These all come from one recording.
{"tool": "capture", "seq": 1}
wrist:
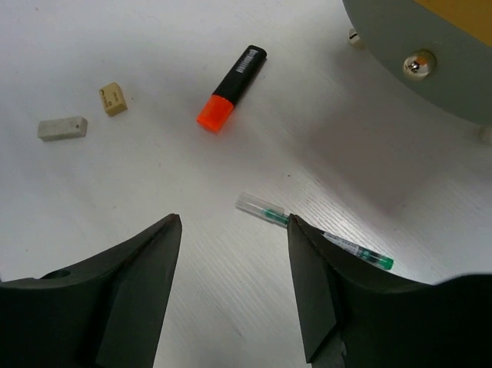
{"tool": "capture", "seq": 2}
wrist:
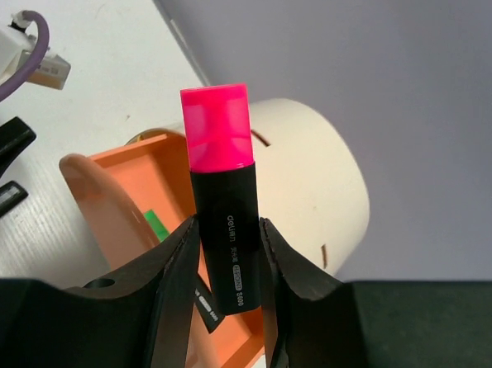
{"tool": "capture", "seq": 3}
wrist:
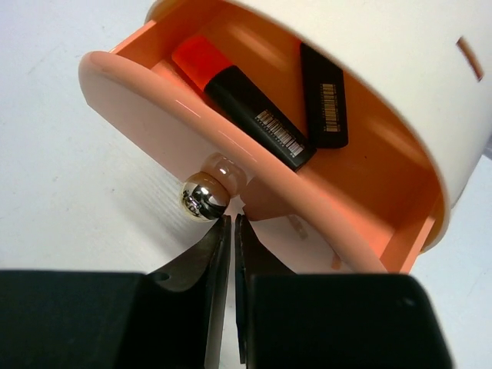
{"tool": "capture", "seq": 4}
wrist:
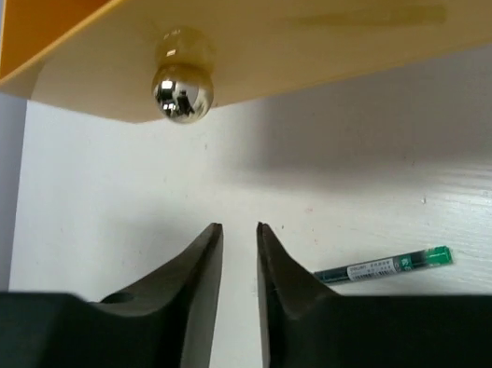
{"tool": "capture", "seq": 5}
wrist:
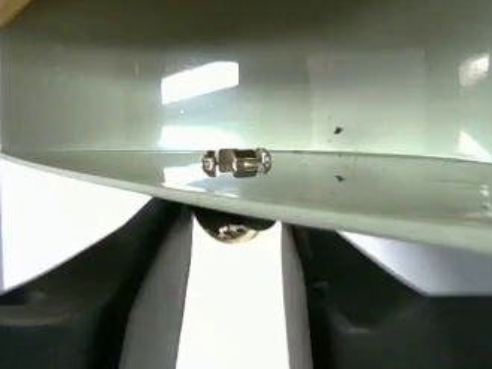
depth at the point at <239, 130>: 7.9 in.
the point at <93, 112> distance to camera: 8.5 in.
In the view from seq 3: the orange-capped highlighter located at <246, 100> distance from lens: 6.9 in.
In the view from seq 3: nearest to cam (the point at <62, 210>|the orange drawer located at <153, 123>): The orange drawer located at <153, 123>.
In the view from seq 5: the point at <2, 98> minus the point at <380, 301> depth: 5.2 in.
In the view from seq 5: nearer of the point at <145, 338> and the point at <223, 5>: The point at <145, 338>.
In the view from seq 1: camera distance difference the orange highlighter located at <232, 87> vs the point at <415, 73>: 3.0 in.
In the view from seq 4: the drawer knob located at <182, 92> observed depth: 5.1 in.
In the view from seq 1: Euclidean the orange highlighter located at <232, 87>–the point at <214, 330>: 9.0 in.
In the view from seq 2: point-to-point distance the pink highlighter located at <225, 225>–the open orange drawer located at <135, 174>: 5.9 in.
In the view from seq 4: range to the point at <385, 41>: 4.4 in.
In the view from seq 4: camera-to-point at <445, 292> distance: 7.5 in.
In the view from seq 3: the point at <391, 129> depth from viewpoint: 7.2 in.
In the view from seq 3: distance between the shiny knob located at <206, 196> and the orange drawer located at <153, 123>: 1.5 in.
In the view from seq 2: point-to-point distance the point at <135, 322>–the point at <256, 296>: 3.8 in.
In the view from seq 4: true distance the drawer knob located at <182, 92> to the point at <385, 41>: 2.7 in.
